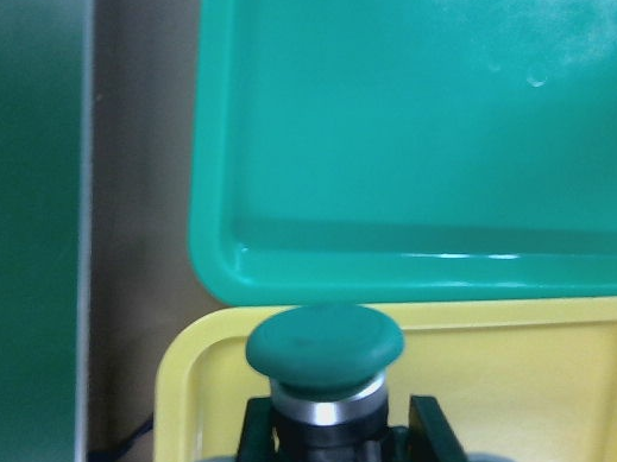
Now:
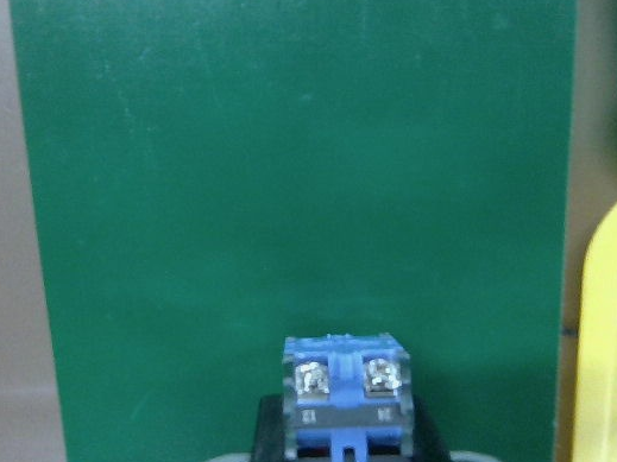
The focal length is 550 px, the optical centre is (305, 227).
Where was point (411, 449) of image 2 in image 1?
on the gripper
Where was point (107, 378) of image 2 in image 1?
out of view
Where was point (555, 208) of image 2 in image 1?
[70, 355]
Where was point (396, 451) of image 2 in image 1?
moved
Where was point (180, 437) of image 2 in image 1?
out of view
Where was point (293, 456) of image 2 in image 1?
moved
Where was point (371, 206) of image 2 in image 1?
out of view
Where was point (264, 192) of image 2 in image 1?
out of view
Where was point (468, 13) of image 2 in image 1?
out of view
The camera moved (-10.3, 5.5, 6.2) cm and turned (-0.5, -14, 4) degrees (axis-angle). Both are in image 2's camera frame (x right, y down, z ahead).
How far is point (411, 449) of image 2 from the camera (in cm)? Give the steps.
Same point in image 1: it moves with the camera, so can't triangulate
Depth by eye ≈ 12.8 cm
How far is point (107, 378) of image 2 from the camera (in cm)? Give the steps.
Same point in image 1: out of view, so can't triangulate
Depth by eye ≈ 15.8 cm
